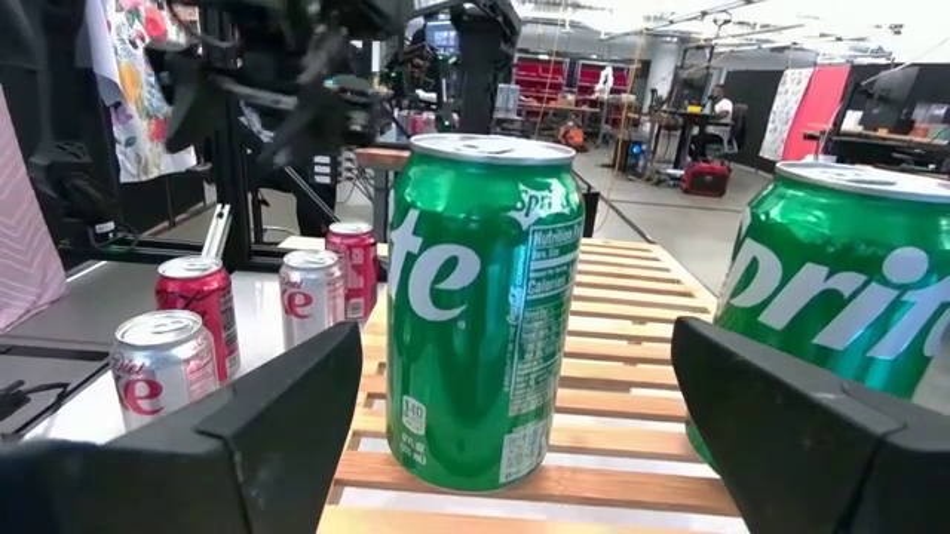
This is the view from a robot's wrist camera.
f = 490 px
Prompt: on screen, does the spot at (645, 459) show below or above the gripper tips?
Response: In the picture, the spot at (645, 459) is below the gripper tips.

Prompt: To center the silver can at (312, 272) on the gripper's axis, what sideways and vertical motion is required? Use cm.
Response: Shift 17.6 centimeters left and 12.3 centimeters down.

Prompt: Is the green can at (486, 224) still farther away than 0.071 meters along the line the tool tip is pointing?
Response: No.

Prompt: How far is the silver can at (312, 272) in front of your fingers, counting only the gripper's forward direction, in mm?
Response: Still 365 millimeters.

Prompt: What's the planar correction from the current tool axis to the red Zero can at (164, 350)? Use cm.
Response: Move 23.4 centimeters left and 12.2 centimeters down.

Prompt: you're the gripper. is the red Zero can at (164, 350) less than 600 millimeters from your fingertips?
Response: Yes.

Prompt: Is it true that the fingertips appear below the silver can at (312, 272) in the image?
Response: Yes.

